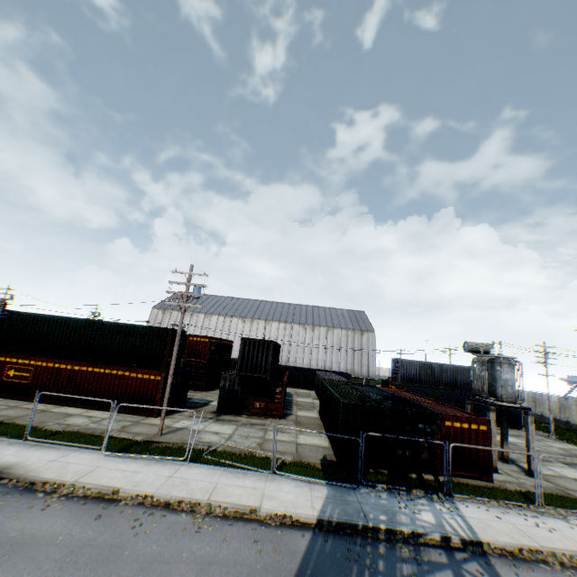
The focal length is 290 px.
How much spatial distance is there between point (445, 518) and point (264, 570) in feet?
23.7

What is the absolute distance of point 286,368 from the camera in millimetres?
44375

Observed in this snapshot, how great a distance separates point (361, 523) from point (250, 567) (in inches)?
164

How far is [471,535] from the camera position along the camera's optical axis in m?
9.63

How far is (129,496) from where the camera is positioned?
9.95 meters

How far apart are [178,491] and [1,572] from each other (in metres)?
4.71

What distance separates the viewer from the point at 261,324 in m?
60.8

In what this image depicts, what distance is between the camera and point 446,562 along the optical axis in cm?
849

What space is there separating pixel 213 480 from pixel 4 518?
613 cm

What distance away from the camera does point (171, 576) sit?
686cm

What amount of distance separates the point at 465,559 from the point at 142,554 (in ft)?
30.5

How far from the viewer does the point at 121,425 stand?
17.0 metres

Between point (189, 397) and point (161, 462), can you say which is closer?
point (161, 462)

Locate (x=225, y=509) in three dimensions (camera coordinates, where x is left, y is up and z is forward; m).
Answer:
(2.13, -7.51, 9.79)

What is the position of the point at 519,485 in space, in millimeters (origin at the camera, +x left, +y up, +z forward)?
(-11748, -10007, 14656)

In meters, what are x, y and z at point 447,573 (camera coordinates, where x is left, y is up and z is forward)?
(-4.42, -7.92, 8.01)

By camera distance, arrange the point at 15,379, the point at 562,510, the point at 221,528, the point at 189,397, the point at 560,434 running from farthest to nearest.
the point at 560,434, the point at 189,397, the point at 15,379, the point at 562,510, the point at 221,528

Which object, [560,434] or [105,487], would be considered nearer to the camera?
[105,487]

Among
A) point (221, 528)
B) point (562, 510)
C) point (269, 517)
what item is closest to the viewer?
point (221, 528)

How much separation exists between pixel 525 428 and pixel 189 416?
21.3 m

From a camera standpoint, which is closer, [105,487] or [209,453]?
[105,487]

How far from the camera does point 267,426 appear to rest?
2030 cm

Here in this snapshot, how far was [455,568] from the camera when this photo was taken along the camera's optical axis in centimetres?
827
